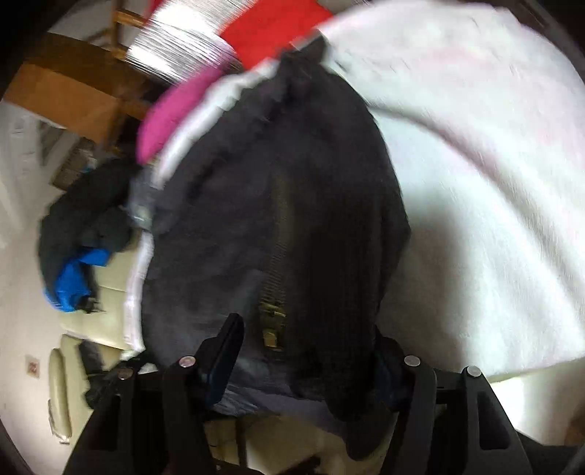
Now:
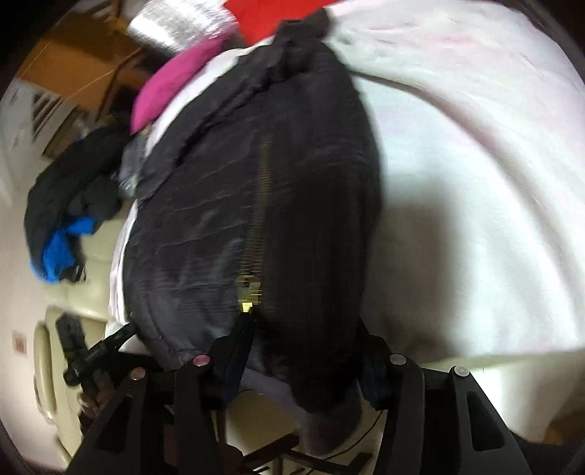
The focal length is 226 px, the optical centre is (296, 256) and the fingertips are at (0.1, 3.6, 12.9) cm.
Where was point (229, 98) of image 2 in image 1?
[235, 132]
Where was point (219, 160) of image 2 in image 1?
[232, 194]
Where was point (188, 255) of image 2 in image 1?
[207, 288]
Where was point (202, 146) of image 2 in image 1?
[213, 182]
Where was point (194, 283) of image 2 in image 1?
[214, 314]
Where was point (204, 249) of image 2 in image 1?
[223, 282]
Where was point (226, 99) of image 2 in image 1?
[233, 133]
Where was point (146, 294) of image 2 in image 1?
[166, 327]
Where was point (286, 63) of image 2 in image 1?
[291, 95]
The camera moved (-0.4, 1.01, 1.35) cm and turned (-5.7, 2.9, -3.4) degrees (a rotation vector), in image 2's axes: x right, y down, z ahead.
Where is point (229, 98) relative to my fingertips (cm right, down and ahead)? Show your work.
In image 1: (235, 132)
Lens distortion: too large to triangulate
Estimated depth ≈ 21.6 cm
Right of the camera ≈ -8.2 cm
Down from the camera ≈ -19.2 cm
From the fingertips = (right, down, depth) - fingertips = (-8.2, -19.2, 21.6) - (0.1, 3.6, 12.9) = (-8.3, -22.8, 8.7) cm
Between the fingers? no
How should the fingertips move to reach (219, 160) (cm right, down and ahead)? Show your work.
In image 1: (232, 194)
Lens distortion: too large to triangulate
Estimated depth ≈ 20.1 cm
Right of the camera ≈ -7.6 cm
Down from the camera ≈ -9.6 cm
From the fingertips = (right, down, depth) - fingertips = (-7.6, -9.6, 20.1) - (0.1, 3.6, 12.9) = (-7.7, -13.2, 7.2) cm
Between the fingers? no
